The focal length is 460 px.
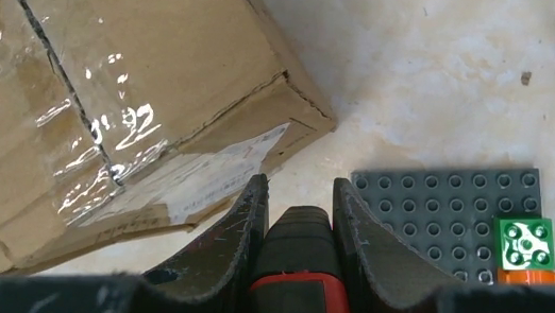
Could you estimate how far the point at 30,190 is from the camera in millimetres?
189

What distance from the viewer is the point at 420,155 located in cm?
32.4

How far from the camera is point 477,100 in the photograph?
31.5cm

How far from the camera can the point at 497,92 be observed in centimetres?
31.2

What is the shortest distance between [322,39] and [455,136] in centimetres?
12.2

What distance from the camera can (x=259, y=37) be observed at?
0.553 feet

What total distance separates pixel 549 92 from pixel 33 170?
312 millimetres

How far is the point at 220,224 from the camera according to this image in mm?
103

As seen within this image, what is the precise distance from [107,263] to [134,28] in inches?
9.88

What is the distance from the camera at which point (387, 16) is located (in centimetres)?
33.3

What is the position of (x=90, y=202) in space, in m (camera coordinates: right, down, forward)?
(-0.070, 0.017, 0.183)

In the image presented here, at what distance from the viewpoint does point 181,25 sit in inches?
6.92

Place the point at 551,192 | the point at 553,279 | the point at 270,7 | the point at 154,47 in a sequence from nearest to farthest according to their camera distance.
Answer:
1. the point at 154,47
2. the point at 553,279
3. the point at 551,192
4. the point at 270,7

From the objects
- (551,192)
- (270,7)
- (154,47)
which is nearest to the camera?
(154,47)

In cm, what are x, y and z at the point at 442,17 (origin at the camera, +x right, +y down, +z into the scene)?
(12.2, -10.3, 32.3)

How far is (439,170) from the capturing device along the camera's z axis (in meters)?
0.31

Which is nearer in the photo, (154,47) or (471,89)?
(154,47)

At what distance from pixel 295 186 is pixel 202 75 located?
0.605 ft

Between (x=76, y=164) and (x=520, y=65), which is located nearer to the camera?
(x=76, y=164)

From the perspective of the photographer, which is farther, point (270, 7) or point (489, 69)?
point (270, 7)

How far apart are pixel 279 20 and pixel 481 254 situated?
22.5cm

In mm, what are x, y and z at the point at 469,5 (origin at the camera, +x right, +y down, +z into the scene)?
(141, -111, 318)

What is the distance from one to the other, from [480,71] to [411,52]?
51 millimetres
